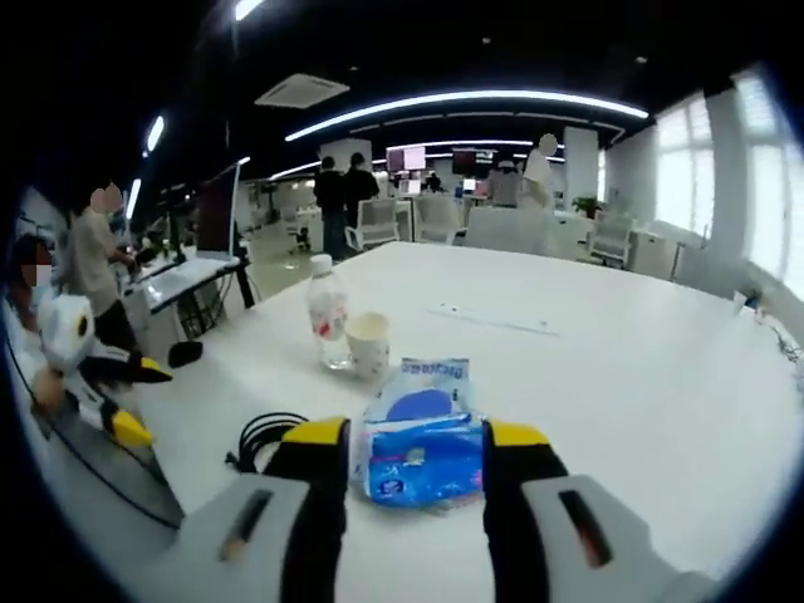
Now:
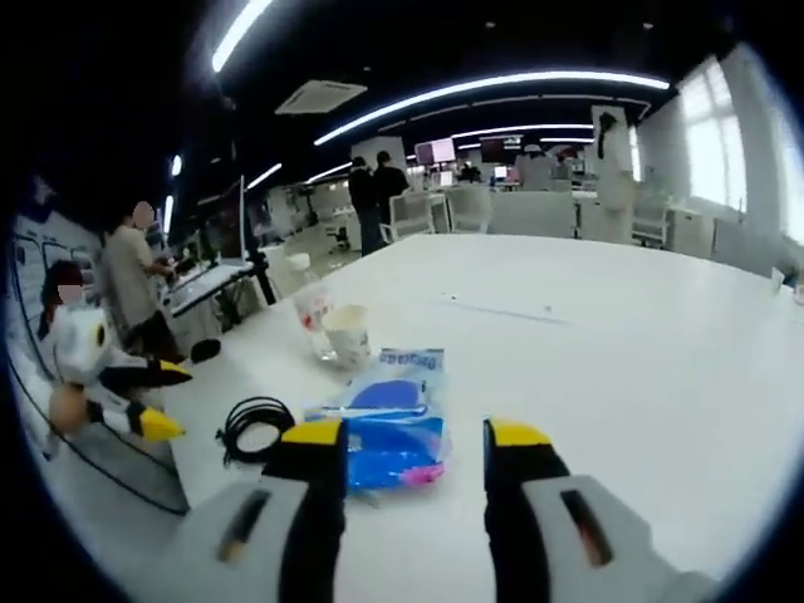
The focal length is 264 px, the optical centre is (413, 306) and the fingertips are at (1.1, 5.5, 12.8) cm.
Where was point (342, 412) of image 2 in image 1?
[385, 426]
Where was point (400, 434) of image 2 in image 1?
[463, 442]
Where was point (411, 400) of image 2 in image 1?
[445, 409]
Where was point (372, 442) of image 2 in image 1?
[435, 453]
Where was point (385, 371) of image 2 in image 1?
[411, 381]
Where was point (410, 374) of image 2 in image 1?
[439, 384]
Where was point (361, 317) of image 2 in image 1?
[385, 326]
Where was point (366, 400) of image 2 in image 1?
[402, 411]
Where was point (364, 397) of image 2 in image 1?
[400, 408]
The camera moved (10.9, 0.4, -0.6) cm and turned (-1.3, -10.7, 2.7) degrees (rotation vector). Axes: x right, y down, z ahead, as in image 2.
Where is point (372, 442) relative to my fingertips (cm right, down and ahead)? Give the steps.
In image 1: (435, 453)
Lens distortion: too large to triangulate
Depth ≈ 22.6 cm
Right of the camera ≈ -3.9 cm
Down from the camera ≈ 13.1 cm
From the fingertips = (right, down, depth) - fingertips = (-3.9, 13.1, 22.6) - (1.1, 5.5, 12.8) = (-5.0, 7.6, 9.8) cm
Between the fingers? no
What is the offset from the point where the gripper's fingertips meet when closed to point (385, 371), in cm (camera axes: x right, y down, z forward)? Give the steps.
In image 1: (411, 381)
Lens distortion: small
Without the rotation = (411, 381) rotated by (1.3, 10.7, -2.7) degrees = (464, 375)
Parallax in x = 464 - 385 = 79 px
Pixels from centre = 464 - 413 = 51 px
Depth = (focal length * move right - pixels from centre * move ahead) / parallax = (264 * 10.9 - 51 * (-0.6)) / 79 = (2877.6 - (-30.6)) / 79 = 2908.2 / 79 = 36.8 cm
Right of the camera ≈ -4.1 cm
Down from the camera ≈ 9.3 cm
From the fingertips = (right, down, depth) - fingertips = (-4.1, 9.3, 36.8) - (1.1, 5.5, 12.8) = (-5.2, 3.8, 24.0) cm
Between the fingers? no
